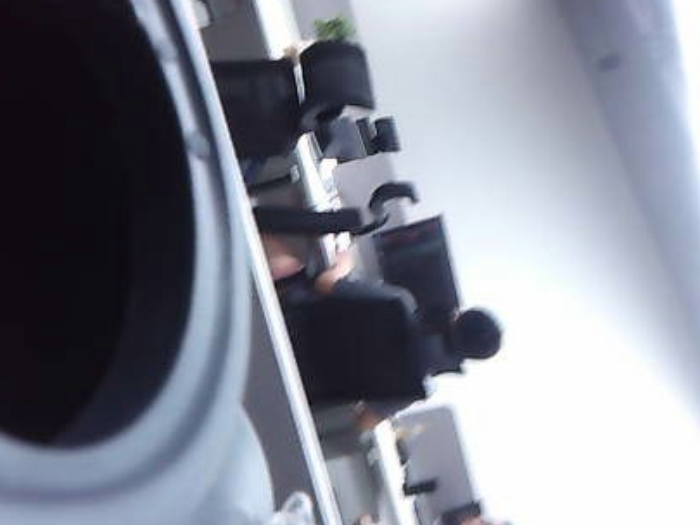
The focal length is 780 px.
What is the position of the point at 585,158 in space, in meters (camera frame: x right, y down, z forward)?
(1.344, -0.600, 4.536)

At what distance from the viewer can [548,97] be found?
459.5cm

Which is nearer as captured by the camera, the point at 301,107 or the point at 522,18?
the point at 301,107

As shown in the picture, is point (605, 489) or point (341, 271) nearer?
point (341, 271)

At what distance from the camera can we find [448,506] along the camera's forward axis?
398.9 centimetres

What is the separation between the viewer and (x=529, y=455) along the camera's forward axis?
4.180 metres

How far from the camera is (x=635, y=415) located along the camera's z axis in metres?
4.257

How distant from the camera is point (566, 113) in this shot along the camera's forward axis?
4.582 metres

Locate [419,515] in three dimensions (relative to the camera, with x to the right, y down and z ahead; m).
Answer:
(0.342, 1.256, 3.974)

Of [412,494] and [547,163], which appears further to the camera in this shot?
[547,163]

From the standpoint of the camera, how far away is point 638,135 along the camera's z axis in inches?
174.93

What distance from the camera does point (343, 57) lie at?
1.617 metres

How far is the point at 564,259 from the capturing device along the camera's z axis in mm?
4402

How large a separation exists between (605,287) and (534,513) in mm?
1265

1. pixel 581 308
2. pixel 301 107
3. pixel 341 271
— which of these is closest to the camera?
pixel 301 107

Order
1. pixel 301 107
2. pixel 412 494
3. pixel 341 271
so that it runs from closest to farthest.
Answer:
pixel 301 107 → pixel 341 271 → pixel 412 494

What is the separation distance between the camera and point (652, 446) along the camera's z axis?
4.228 m

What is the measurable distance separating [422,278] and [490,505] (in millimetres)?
1285

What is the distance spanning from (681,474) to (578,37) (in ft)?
8.204

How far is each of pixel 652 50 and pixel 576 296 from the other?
139.1cm

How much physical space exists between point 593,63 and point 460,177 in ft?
3.483

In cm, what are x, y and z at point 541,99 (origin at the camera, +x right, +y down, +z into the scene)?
(111.6, -95.2, 459.1)

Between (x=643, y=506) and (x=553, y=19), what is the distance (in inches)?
108.76
